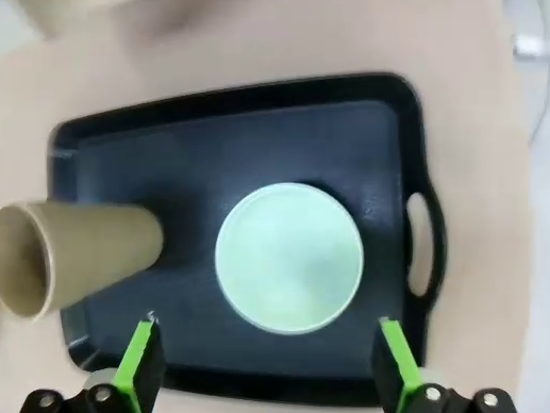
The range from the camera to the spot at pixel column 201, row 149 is 366 millimetres.
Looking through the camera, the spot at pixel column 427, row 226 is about 316 millimetres away.
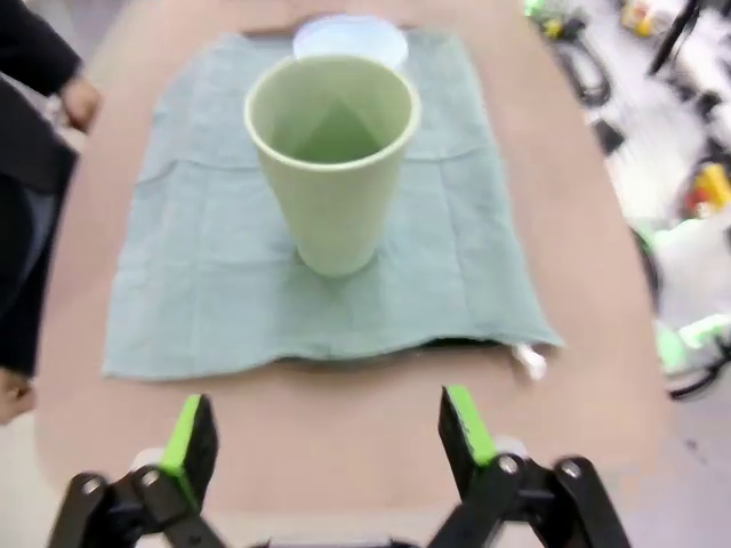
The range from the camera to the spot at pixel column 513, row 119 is 416 millimetres.
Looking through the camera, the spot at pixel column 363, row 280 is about 335 millimetres away.
